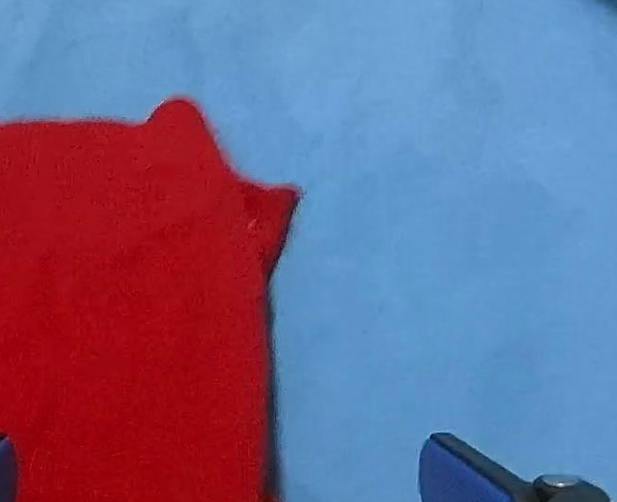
How far off is the spot at pixel [605, 271] from whoever took this picture?
21.1 cm
How far does the camera sit from the spot at pixel [115, 342]?
19.8 cm
ok so the spot at pixel [580, 392] and the spot at pixel [477, 267], which one is further away from the camera in this shot
the spot at pixel [477, 267]
